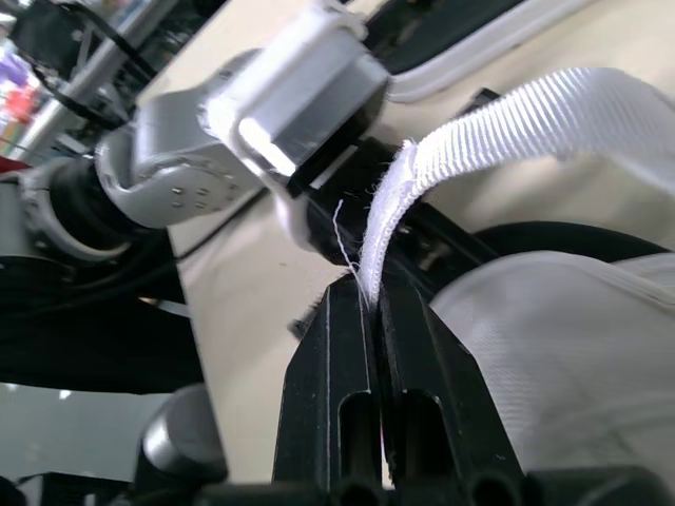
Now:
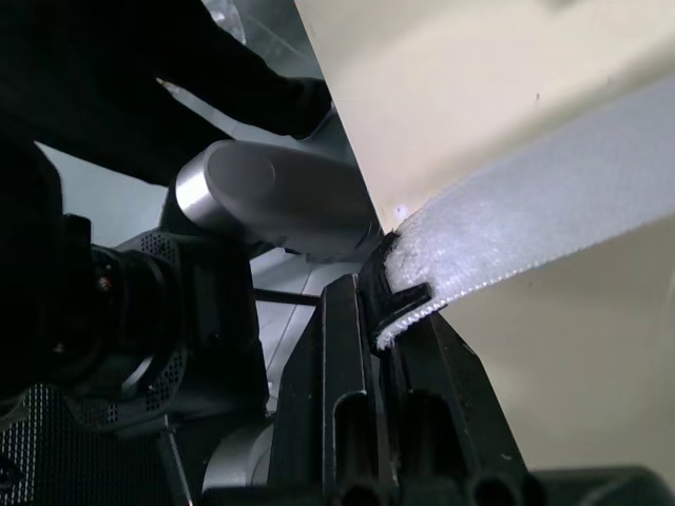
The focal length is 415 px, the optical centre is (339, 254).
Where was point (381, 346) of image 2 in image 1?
moved
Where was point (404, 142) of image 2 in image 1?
[245, 440]
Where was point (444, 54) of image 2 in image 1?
[265, 366]
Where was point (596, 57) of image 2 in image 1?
hidden
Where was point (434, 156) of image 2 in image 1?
[261, 452]
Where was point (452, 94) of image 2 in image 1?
[270, 400]
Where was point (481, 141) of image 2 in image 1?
hidden
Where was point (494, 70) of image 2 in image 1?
hidden
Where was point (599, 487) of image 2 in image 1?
on the gripper
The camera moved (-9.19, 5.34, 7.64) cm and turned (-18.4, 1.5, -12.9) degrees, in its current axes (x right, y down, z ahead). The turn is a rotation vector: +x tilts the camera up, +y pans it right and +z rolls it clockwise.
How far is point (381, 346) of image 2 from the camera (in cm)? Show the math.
Same point in image 1: it moved, so can't triangulate
Estimated depth ≈ 7.0 cm
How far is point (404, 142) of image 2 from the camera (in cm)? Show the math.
Same point in image 1: (245, 440)
Lens distortion: small
With the camera's turn undone = (245, 440) rotated by (18.4, -1.5, 12.9) degrees = (219, 273)
Disparity in x = 219 - 404 = -185 px
Pixels from centre = 219 - 339 = -120 px
Depth = (focal length * move right - pixels from centre * move ahead) / disparity = (415 * (-9.19) - (-120) * 7.64) / (-185) = (-3813.85 - (-916.8)) / (-185) = -2897.05 / (-185) = 15.7 cm
